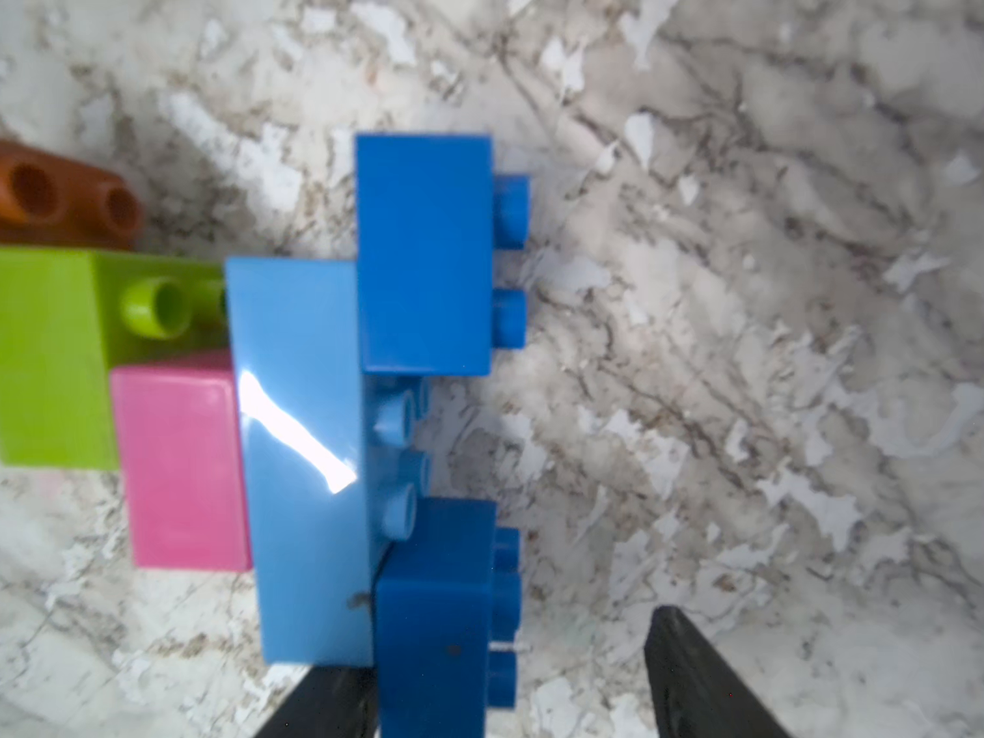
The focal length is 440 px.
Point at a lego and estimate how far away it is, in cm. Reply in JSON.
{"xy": [174, 399], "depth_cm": 6.6}
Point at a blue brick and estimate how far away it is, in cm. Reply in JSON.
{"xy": [448, 581], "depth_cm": 7.4}
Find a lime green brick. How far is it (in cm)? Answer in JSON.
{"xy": [70, 313], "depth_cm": 6.5}
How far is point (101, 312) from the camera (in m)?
0.065
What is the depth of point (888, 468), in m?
0.101
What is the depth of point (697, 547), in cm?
10.5
